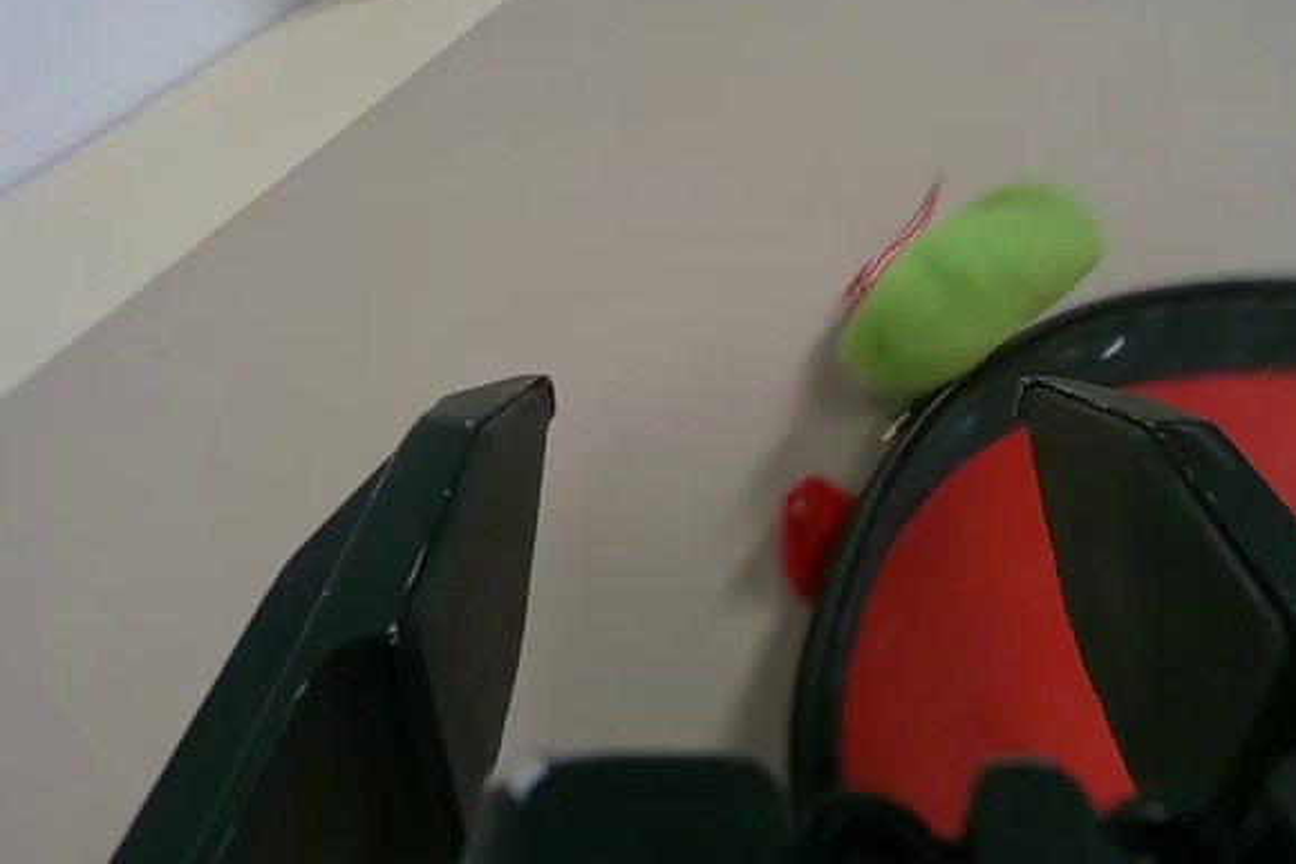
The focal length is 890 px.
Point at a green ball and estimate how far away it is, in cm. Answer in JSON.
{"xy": [992, 265], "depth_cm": 18.1}
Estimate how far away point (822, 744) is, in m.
0.144
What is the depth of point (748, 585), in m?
0.189
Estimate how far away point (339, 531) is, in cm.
6.8
